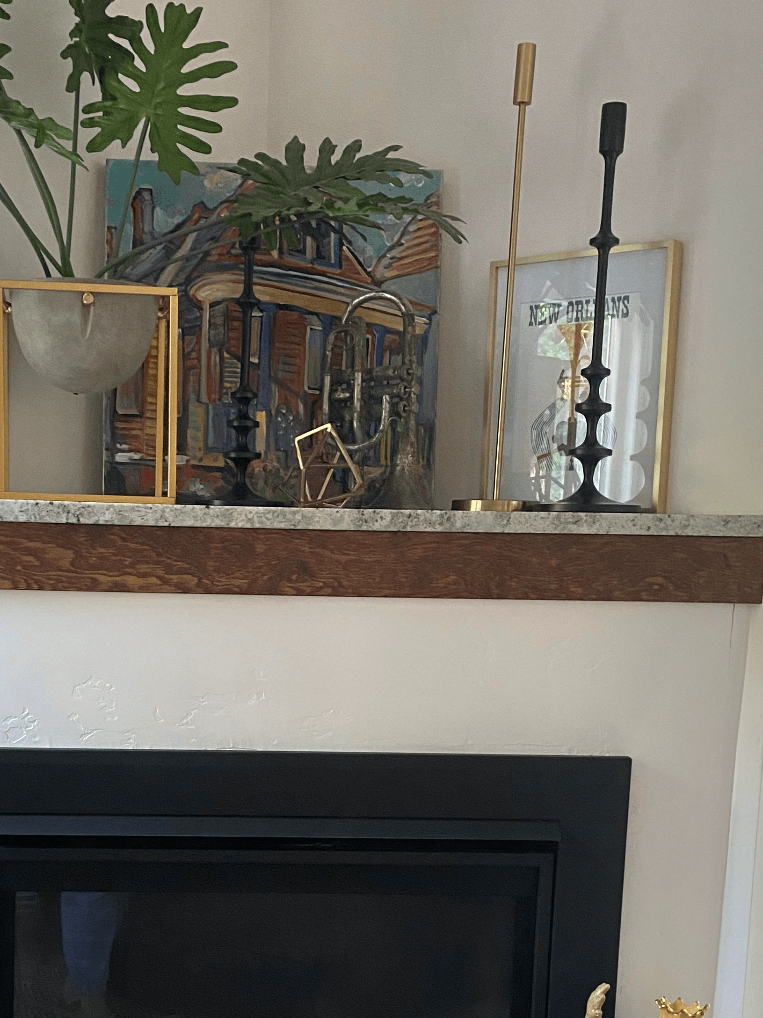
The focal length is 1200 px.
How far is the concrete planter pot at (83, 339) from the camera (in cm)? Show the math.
Edge pixels: (13, 330), (155, 330)
Real span ≈ 19.2 cm
Apparent span = 155 - 13 = 142 px
Depth = focal length * real span / apparent span = 1200 * 19.2 / 142 = 162.3 cm
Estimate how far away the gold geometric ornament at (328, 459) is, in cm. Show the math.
Edge pixels: (328, 422), (328, 506)
Real span ≈ 13.7 cm
Apparent span = 506 - 422 = 84 px
Depth = focal length * real span / apparent span = 1200 * 13.7 / 84 = 195.7 cm
